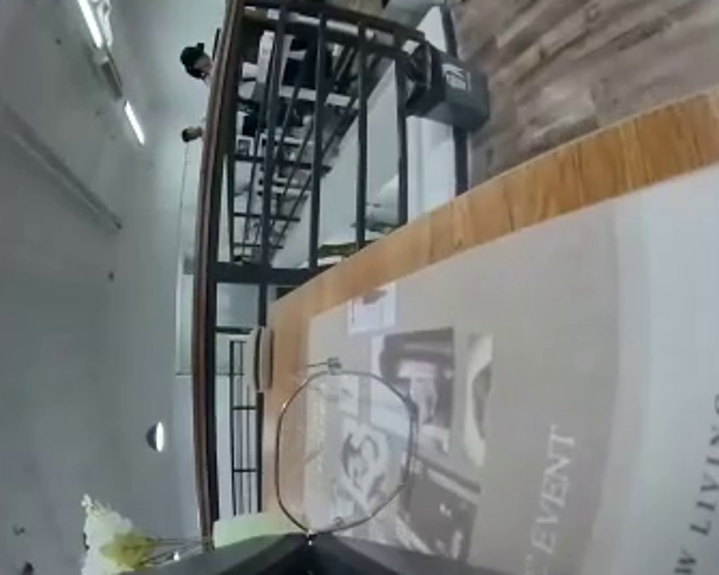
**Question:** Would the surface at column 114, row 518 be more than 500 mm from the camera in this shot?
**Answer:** No

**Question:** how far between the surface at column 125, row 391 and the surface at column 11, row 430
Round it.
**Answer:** Approximately 324 cm.

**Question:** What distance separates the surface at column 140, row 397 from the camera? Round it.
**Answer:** It's roughly 541 cm from the lens.

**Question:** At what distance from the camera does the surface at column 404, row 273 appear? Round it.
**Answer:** 21 cm from the camera.

